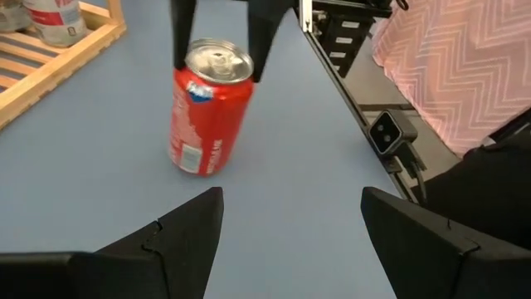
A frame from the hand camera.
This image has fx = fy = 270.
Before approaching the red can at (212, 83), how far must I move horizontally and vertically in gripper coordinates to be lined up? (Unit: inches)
Left by 2.0 inches and up by 1.4 inches.

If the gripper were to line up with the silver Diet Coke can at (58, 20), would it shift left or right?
Left.

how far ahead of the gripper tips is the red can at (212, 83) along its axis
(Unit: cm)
10.4 centimeters.

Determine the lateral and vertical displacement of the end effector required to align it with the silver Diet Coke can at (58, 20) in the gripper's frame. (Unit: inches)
Left by 10.4 inches and up by 3.8 inches.

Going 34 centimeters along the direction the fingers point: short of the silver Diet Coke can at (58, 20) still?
No.

